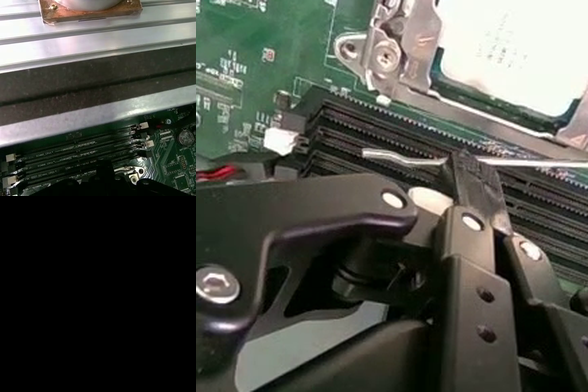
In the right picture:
**Can you tell how far the thin silvery locking lever at [390, 152] is from the camera?**
177 mm.

**the depth at the cpu cover at [400, 30]?**
154 mm.

**Give the depth of the surface at [475, 116] relative to the camera.**
165 mm.

**Please report the distance between the lens and the surface at [530, 116].**
159 mm.

**What's the range from the camera to the surface at [206, 303]?**
70 mm.

**Which is at a greater distance from the camera, the surface at [238, 189] or the surface at [223, 93]?**
The surface at [223, 93].

**Give the depth of the surface at [379, 161] relative to the camera.**
182 mm.

